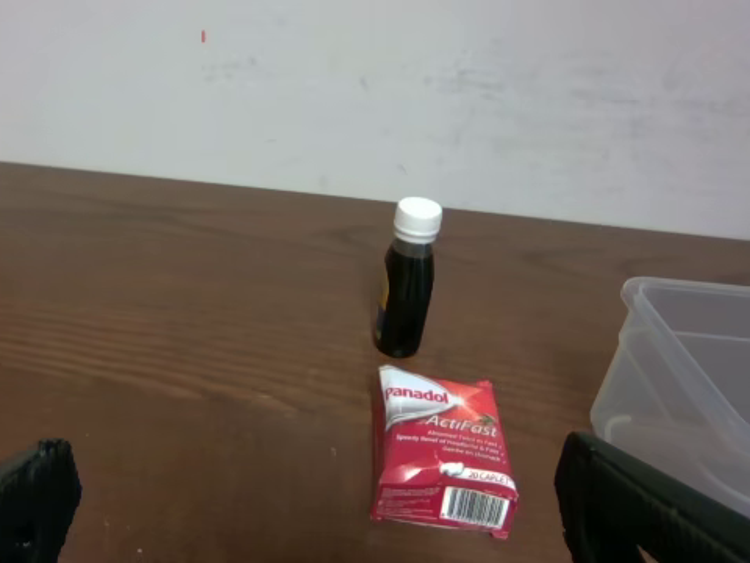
The white cap is located 248 mm from the end effector's fingertips.
The bottle lies to the gripper's right.
I need to move sideways to line up with the container at (699, 399), and the move is 175 mm right.
To reach the packet, the hand has to go right.
The approach depth from the fingertips to the packet is about 116 mm.
The fingertips would draw level with the container at (699, 399) after a forward move of 107 mm.
